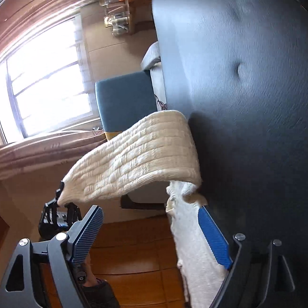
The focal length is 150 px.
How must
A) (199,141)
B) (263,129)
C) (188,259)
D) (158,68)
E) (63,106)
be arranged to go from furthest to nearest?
(63,106) > (158,68) > (188,259) > (199,141) > (263,129)

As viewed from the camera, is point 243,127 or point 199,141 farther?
point 199,141

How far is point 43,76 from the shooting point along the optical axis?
95.0 cm

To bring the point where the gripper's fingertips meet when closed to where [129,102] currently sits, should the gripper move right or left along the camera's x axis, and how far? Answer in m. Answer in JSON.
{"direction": "left", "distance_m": 0.153}

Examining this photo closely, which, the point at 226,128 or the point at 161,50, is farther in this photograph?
the point at 161,50

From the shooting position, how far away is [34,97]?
1021 mm

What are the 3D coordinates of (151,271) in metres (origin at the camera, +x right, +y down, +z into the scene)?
(-0.013, 1.213, 1.150)

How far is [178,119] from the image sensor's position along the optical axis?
0.202 m

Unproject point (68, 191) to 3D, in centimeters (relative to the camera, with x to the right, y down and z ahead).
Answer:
(-17.0, 7.1, 24.9)

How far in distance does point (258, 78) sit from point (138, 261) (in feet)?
5.686

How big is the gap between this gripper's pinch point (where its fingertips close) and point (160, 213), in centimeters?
183.8

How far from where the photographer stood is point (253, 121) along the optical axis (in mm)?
87

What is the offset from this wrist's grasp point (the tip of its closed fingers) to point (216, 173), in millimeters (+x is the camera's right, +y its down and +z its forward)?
(81, -23, 42)

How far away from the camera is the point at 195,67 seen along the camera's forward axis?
0.521 feet

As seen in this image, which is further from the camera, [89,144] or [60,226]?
[89,144]

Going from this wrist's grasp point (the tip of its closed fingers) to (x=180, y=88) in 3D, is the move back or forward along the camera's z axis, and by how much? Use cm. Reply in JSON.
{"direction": "forward", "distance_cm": 11.5}

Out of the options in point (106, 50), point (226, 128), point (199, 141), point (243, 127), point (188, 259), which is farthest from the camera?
point (106, 50)

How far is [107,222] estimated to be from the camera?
1.796 meters

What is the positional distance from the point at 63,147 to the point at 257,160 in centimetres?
128.3

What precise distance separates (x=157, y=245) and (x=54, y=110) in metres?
1.819

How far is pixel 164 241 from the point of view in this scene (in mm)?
1465

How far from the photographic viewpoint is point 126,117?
3.080 ft

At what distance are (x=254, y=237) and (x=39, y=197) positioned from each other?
192.9 centimetres

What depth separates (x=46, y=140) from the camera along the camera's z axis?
3.390 ft

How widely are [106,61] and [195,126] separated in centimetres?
112.6

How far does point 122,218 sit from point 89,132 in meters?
1.239

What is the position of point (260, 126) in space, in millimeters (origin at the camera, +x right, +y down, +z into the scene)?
(74, -21, 81)
